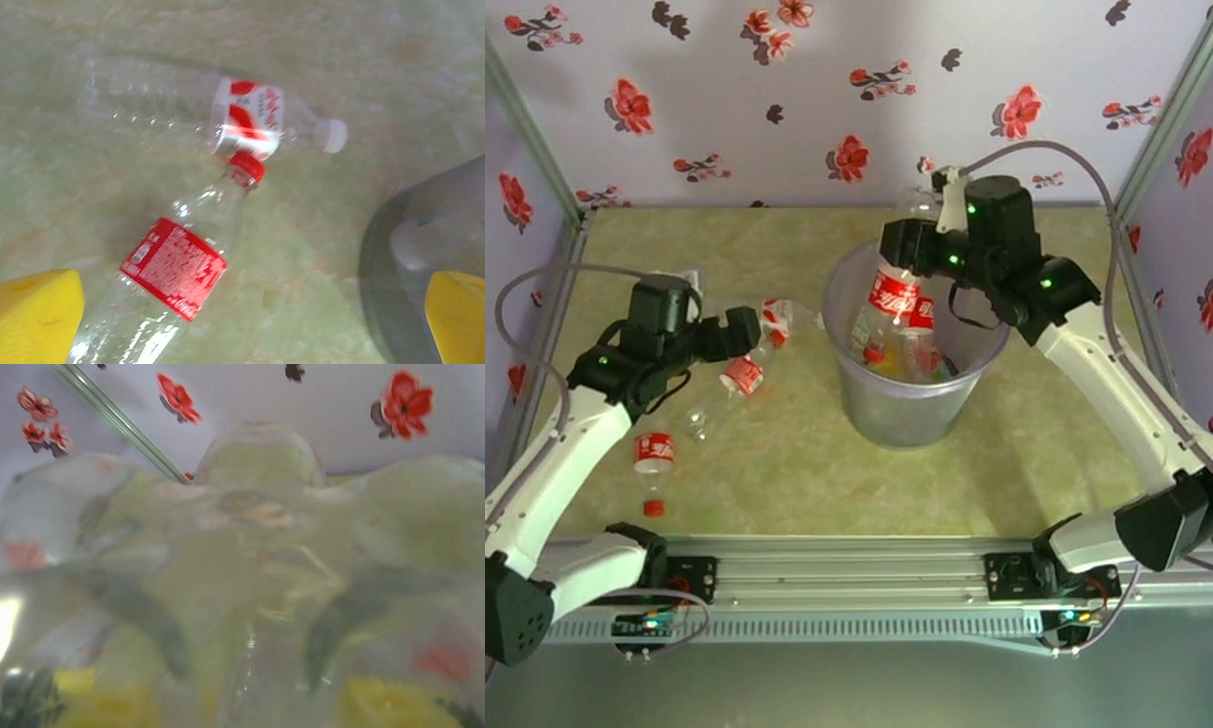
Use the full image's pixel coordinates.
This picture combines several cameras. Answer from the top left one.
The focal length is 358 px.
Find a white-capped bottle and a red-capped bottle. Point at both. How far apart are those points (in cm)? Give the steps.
White-capped bottle: at (204, 109), depth ≈ 34.1 cm
Red-capped bottle: at (172, 269), depth ≈ 22.8 cm
Difference in the image plane ≈ 11.7 cm
Depth difference = 34.1 - 22.8 = 11.3 cm
Total distance = √(difference in the image plane² + depth difference²) = √(11.7² + 11.3²) = 16.3 cm
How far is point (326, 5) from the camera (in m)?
0.44
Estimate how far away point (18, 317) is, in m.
0.07
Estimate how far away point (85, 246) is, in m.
0.27
